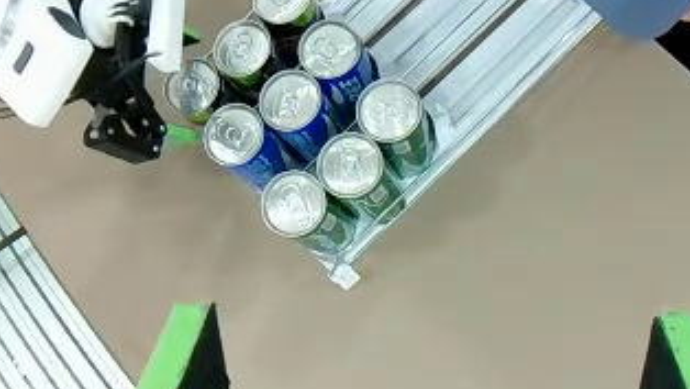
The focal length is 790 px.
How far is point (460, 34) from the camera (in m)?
0.770
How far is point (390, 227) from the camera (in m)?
0.729
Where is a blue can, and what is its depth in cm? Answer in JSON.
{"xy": [238, 141], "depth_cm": 61.8}
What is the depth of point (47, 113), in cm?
46.6
